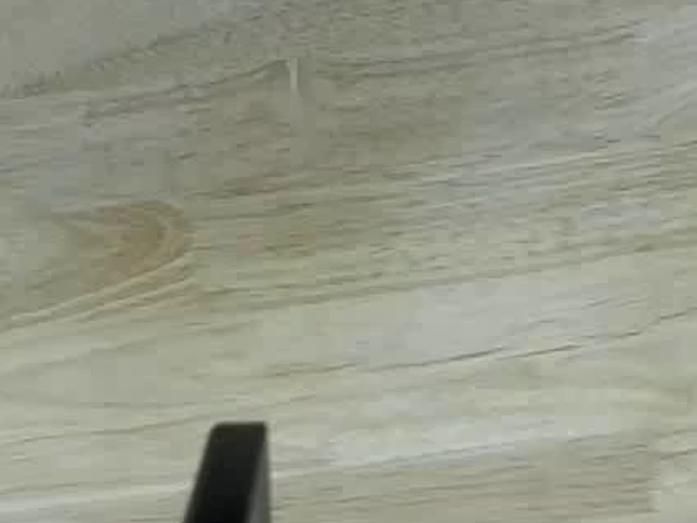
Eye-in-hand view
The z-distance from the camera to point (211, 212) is 0.520 meters.
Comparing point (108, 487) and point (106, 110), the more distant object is point (108, 487).
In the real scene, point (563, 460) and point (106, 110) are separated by 0.275 meters, point to point.
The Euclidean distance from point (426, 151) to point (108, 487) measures 0.220 meters.
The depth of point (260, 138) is 0.508 meters.
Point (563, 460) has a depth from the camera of 0.592 meters.
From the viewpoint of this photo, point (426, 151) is 0.517 meters away.
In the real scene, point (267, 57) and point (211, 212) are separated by 0.071 meters, point to point.
